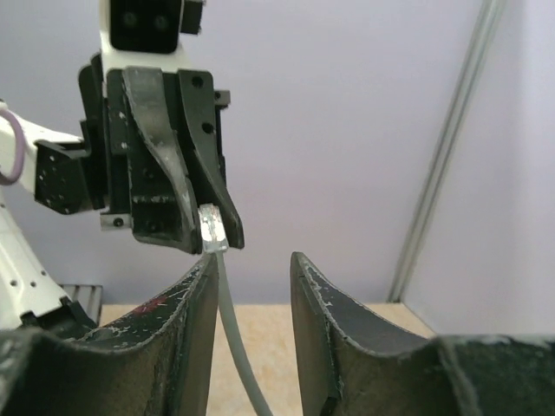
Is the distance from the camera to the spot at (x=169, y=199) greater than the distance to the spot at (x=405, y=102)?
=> No
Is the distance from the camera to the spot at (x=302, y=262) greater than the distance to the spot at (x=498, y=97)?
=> No
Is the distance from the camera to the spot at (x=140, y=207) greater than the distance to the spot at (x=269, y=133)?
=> No
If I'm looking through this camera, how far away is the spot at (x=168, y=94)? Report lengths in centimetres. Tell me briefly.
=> The camera is 21.8 cm from the spot at (x=168, y=94).
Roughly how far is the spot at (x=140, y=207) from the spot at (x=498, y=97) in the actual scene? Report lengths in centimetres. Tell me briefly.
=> Straight line: 82.7 cm.
